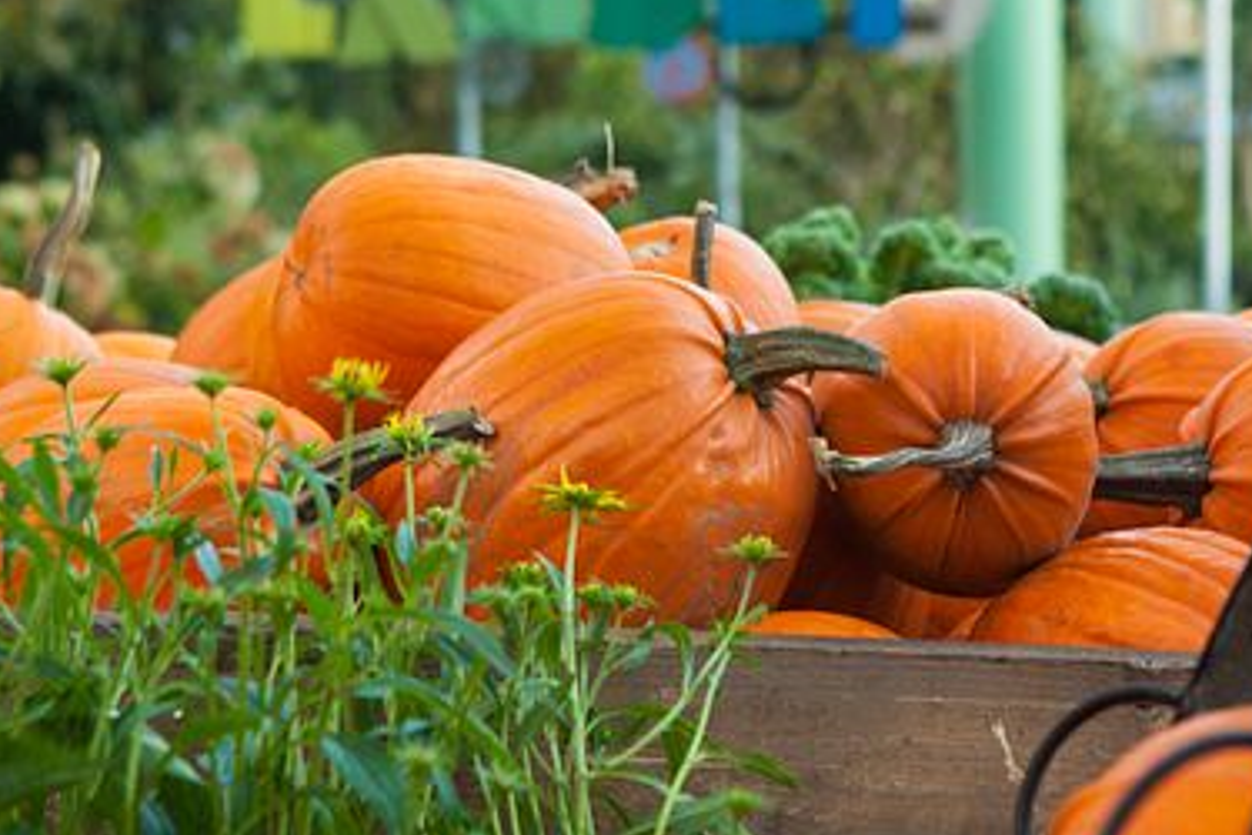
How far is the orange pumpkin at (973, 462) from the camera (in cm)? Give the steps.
Edges: (956, 290), (956, 596)
True size: about 21.7 cm
Size in the image = 596 - 290 = 306 px
Focal length: about 3020 px
Distance from the camera = focal length * true size / size in the image = 3020 * 21.7 / 306 = 214.2 cm
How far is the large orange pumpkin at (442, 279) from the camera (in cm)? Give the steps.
Edges: (282, 393), (590, 200)
True size: about 29.2 cm
Size in the image = sqrt((590 - 282)^2 + (393 - 200)^2) = 363 px
Distance from the camera = focal length * true size / size in the image = 3020 * 29.2 / 363 = 242.9 cm
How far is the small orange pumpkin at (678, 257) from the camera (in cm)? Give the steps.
Edges: (619, 232), (799, 320)
True size: about 15.9 cm
Size in the image = sqrt((799 - 619)^2 + (320 - 232)^2) = 200 px
Distance from the camera = focal length * true size / size in the image = 3020 * 15.9 / 200 = 240.1 cm
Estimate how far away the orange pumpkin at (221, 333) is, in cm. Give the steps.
Edges: (272, 256), (272, 393)
True size: about 12.0 cm
Size in the image = 393 - 256 = 137 px
Distance from the camera = focal length * true size / size in the image = 3020 * 12.0 / 137 = 264.5 cm
